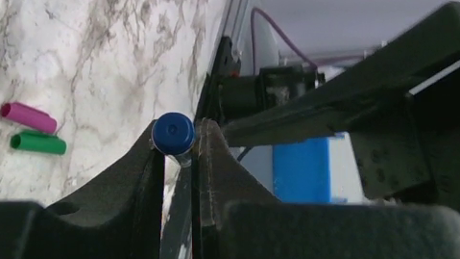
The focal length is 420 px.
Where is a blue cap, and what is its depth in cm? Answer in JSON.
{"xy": [173, 132], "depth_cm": 12.0}
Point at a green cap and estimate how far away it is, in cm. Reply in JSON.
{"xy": [38, 143], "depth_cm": 28.5}
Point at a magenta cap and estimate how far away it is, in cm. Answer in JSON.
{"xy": [30, 117], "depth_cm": 28.1}
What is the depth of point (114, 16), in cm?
39.3
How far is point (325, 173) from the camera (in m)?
0.782
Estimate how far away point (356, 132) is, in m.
0.224
